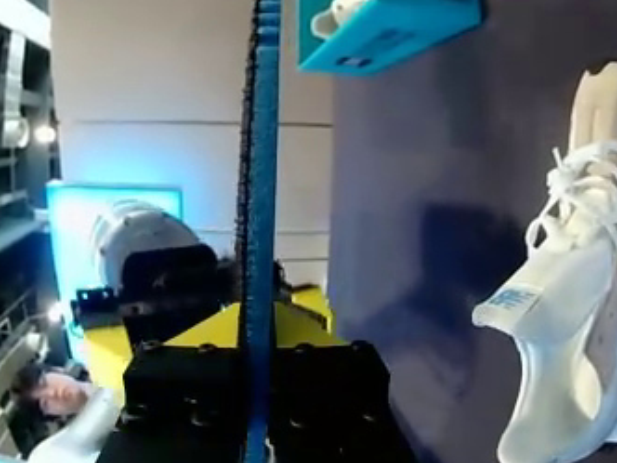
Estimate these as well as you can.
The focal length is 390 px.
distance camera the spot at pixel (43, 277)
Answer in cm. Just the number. 649.5
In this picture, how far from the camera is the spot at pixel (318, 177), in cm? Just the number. 212.0
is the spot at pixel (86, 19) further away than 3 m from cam no
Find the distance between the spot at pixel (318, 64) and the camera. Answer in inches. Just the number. 24.8
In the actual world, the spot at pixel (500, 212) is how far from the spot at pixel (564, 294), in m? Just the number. 0.248
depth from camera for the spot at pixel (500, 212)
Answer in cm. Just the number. 39.5
